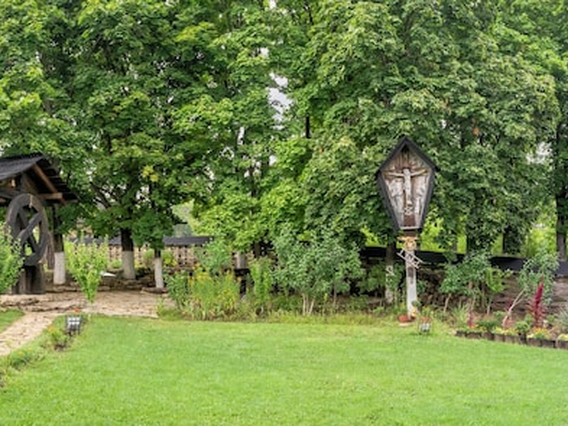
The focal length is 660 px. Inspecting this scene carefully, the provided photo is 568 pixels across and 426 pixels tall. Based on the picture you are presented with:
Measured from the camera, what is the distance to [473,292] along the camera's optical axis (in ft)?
49.8

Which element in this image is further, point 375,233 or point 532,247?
point 532,247

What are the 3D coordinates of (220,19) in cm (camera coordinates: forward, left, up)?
(2077, 196, 602)

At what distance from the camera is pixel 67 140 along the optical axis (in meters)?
18.6

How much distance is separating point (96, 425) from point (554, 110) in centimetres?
1474

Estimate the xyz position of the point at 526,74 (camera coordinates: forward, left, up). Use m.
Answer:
(16.29, -6.09, 3.48)

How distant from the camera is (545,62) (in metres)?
18.8

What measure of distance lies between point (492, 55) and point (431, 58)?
75.8 inches

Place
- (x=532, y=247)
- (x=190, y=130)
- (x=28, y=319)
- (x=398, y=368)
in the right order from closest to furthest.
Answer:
1. (x=398, y=368)
2. (x=28, y=319)
3. (x=190, y=130)
4. (x=532, y=247)

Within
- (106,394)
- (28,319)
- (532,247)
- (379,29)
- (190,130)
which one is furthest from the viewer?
(532,247)

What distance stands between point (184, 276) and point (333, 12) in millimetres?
7364

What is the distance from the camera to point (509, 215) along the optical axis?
16.0 metres

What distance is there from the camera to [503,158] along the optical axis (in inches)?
643

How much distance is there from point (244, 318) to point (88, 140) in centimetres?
762

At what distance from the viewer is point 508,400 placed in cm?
739

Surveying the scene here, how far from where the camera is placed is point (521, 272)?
14916 mm

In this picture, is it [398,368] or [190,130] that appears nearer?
[398,368]

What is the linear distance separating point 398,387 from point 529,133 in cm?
975

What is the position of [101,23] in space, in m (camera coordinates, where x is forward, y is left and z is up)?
(18.95, 5.09, 5.31)

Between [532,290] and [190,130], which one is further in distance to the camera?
[190,130]

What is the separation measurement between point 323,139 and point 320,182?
1.17m

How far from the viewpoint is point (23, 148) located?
1840 cm

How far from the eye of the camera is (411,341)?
465 inches
